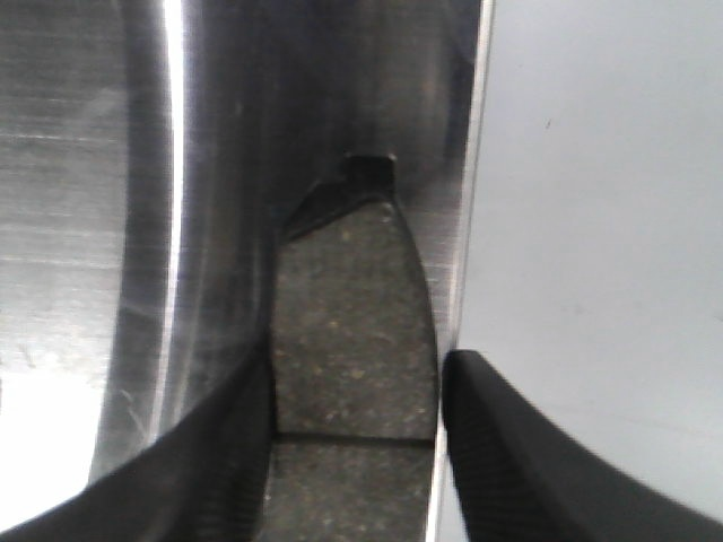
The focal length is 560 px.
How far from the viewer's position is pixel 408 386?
0.352 feet

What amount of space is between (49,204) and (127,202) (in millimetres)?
16

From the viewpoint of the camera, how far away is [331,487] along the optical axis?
0.356ft

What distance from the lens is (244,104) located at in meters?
0.13

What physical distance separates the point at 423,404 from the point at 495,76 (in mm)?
93

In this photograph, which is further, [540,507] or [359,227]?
[359,227]

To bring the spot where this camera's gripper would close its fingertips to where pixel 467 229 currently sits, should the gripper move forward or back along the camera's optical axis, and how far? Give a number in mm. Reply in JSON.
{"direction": "forward", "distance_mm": 28}

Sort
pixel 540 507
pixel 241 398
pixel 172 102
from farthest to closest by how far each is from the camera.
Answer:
pixel 172 102 → pixel 241 398 → pixel 540 507

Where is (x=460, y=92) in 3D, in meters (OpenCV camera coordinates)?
(0.024, -0.040, 0.140)

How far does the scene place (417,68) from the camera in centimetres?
13.5

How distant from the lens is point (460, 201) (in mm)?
146

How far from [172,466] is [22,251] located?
0.256 feet

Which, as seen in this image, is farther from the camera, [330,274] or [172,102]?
[172,102]

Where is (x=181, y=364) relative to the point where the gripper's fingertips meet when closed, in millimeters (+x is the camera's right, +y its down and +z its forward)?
(-44, -4, 16)

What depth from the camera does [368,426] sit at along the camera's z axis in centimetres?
10.9

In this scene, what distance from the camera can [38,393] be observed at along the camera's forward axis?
0.437 ft

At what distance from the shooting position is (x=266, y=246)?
13.7cm

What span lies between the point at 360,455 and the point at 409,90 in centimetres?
8.3

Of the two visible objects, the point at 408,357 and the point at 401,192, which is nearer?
the point at 408,357

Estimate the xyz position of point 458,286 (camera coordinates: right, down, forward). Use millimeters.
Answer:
(25, 9, 150)

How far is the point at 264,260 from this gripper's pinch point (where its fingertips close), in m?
0.04

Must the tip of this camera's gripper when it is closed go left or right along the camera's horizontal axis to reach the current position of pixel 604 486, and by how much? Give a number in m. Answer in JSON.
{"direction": "right", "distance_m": 0.031}

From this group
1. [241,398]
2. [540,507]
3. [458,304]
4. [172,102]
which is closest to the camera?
[540,507]

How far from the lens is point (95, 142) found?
0.423 ft

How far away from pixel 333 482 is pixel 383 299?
0.119 feet

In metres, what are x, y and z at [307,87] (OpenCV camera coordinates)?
(-0.013, -0.039, 0.134)
